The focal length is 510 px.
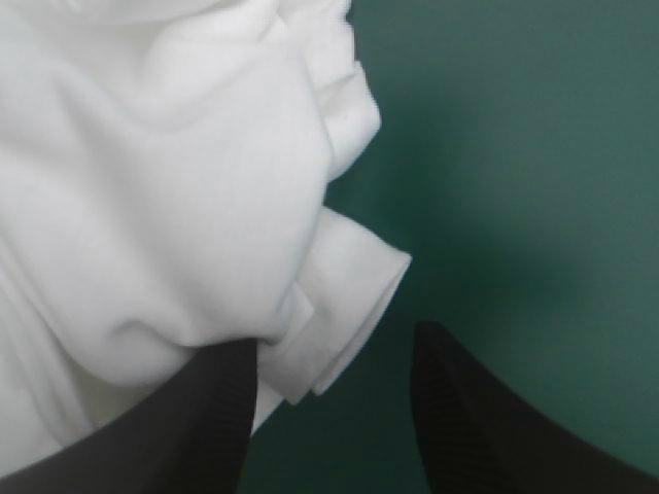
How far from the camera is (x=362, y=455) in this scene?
0.15 metres

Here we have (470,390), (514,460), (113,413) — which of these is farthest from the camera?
(113,413)

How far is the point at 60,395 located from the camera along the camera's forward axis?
0.11 m

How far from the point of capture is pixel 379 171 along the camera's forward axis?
13.5 centimetres

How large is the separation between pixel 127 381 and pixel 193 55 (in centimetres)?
6.9

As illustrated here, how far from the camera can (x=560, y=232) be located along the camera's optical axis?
0.424 feet

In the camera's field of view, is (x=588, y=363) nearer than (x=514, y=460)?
No

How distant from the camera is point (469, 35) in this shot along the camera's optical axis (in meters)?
0.13

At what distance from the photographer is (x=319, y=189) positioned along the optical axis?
10.8 cm

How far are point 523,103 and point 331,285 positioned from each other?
0.07m

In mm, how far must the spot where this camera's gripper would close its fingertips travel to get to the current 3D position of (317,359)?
7

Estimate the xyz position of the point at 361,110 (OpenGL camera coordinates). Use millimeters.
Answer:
(8, 27, -121)

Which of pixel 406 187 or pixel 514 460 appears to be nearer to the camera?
pixel 514 460

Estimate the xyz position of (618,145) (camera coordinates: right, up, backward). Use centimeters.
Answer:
(7.0, 1.9, -12.4)

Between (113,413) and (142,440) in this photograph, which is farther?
(113,413)

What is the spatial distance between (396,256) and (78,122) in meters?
0.08

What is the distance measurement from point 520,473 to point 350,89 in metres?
0.09

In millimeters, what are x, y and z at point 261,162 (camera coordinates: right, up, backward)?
(-14, 13, -104)

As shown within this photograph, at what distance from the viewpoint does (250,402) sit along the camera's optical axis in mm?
113

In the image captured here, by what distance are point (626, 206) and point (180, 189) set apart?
0.346 ft

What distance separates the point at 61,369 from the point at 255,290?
4.5 centimetres

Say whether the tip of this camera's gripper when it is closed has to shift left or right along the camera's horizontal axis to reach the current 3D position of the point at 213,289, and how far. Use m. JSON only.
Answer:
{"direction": "left", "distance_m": 0.025}

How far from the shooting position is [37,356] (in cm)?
10.7

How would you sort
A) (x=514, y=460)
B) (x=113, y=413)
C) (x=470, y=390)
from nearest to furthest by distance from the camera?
(x=514, y=460) → (x=470, y=390) → (x=113, y=413)

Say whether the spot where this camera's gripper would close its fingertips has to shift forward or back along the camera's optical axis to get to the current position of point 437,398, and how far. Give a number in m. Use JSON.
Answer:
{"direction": "back", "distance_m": 0.024}

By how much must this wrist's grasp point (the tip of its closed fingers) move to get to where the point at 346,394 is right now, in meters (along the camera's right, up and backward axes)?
(0.004, -0.018, -0.026)

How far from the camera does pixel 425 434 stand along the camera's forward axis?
107mm
